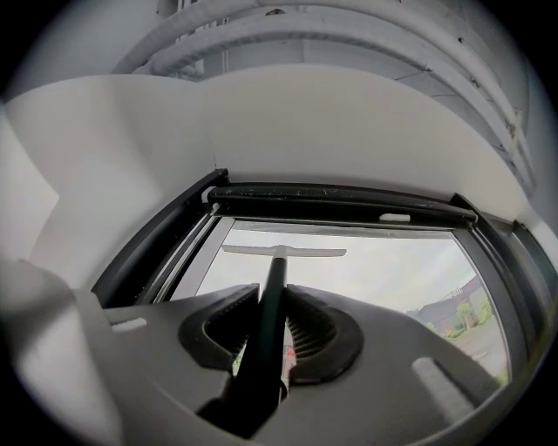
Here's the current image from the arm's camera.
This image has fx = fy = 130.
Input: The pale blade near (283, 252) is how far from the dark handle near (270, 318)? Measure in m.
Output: about 0.089 m
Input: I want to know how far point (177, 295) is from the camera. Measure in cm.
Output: about 15.0 cm
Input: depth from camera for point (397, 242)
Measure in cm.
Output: about 27.1 cm
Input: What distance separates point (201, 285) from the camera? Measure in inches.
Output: about 8.3 in
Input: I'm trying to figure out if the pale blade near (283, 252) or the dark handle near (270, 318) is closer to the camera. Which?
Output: the dark handle
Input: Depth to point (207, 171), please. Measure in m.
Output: about 0.333 m
